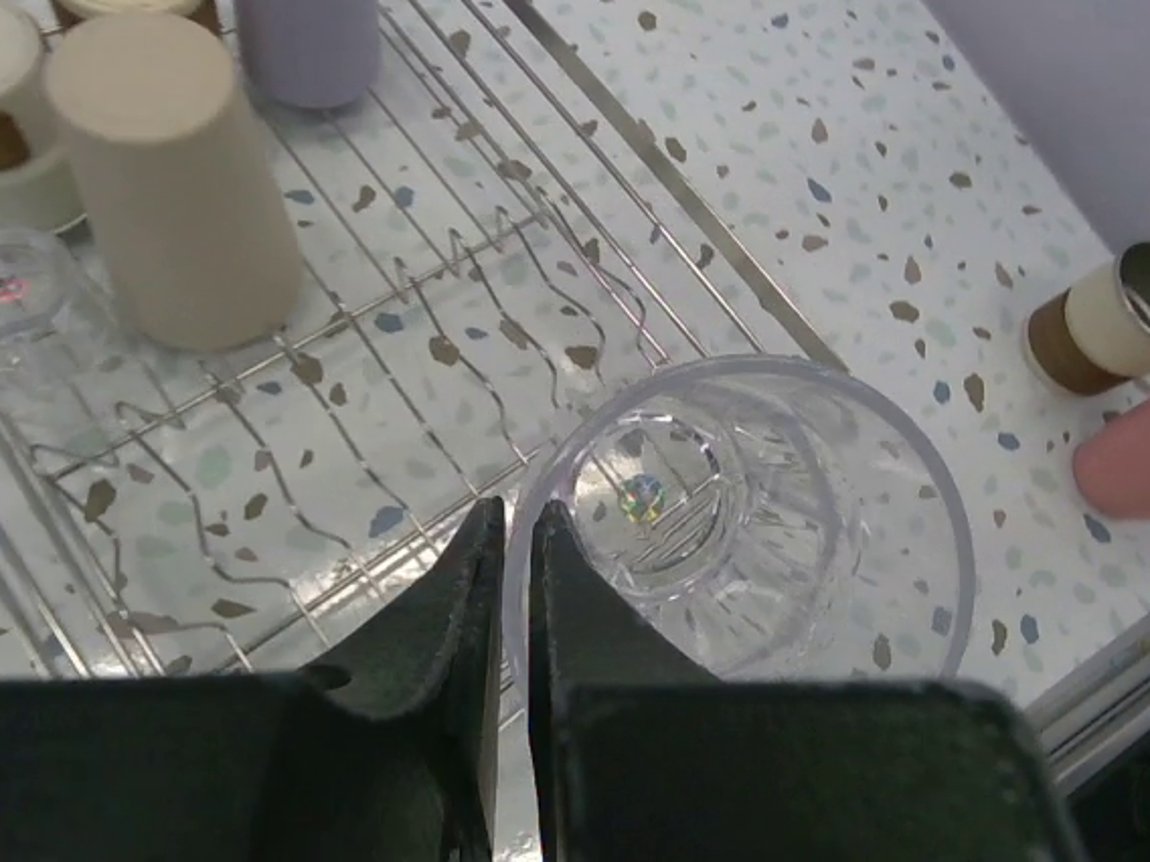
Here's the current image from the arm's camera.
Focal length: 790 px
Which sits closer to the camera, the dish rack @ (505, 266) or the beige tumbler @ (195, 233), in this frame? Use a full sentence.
Between the dish rack @ (505, 266) and the beige tumbler @ (195, 233), the one more in the foreground is the beige tumbler.
